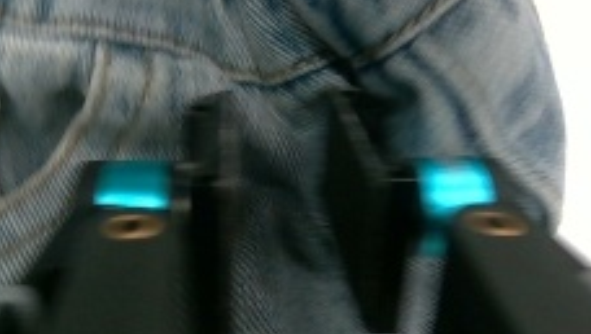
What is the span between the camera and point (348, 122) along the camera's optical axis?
105 mm

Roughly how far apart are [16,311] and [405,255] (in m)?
0.059

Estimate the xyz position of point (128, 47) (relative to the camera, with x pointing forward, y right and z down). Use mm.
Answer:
(149, -45, -32)

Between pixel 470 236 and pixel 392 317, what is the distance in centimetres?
2.6

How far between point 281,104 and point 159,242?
0.263 feet

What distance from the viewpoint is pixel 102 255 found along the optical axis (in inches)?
2.69

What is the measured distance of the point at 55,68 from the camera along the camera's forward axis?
0.144 meters

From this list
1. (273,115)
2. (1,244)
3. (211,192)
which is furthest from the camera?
(273,115)

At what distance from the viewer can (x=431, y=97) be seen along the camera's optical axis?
0.134 metres

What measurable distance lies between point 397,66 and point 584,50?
10.6cm

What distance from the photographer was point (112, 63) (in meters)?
0.147

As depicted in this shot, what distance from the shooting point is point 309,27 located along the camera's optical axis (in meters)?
0.146

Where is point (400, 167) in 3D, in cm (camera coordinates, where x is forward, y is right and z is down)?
(9.3, 1.7, 0.0)

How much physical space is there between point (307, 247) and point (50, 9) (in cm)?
9.7

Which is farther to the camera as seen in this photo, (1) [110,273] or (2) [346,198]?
(2) [346,198]

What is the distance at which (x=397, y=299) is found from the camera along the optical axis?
9.5cm

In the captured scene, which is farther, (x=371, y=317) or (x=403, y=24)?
(x=403, y=24)

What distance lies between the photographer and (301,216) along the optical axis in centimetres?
13.6

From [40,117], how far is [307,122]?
6.9 cm

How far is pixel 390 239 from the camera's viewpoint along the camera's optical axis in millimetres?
92

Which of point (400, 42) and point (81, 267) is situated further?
point (400, 42)

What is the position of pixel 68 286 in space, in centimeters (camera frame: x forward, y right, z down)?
(6.2, -2.6, 1.4)

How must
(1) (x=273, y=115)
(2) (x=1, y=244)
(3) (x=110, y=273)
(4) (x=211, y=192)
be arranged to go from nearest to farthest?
(3) (x=110, y=273) → (4) (x=211, y=192) → (2) (x=1, y=244) → (1) (x=273, y=115)
